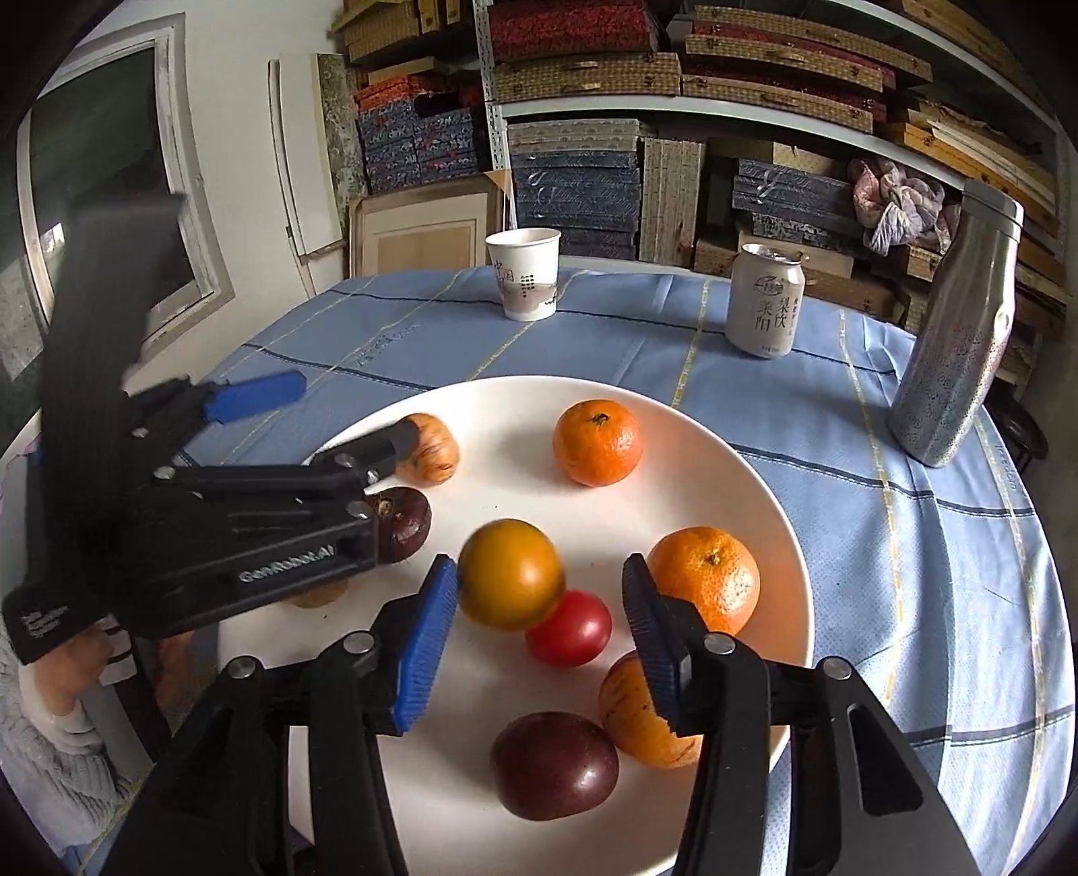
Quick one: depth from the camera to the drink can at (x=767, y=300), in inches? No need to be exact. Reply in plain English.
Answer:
The z-distance from the camera to the drink can at (x=767, y=300) is 11 in.
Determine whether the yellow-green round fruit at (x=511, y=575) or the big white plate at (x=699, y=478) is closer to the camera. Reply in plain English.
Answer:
Comparing the yellow-green round fruit at (x=511, y=575) with the big white plate at (x=699, y=478), the nearer to the camera is the yellow-green round fruit.
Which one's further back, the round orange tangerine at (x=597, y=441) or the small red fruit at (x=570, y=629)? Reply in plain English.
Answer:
Ranking the round orange tangerine at (x=597, y=441) and the small red fruit at (x=570, y=629) by depth, the farther comes out as the round orange tangerine.
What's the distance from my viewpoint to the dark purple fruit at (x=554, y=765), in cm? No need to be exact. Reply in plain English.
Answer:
The z-distance from the camera to the dark purple fruit at (x=554, y=765) is 9 cm.
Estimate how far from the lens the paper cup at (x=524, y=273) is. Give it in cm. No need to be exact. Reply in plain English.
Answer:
The range from the camera to the paper cup at (x=524, y=273) is 36 cm.
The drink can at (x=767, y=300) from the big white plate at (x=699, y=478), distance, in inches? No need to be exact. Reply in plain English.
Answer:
A straight line from the drink can at (x=767, y=300) to the big white plate at (x=699, y=478) would be 8 in long.
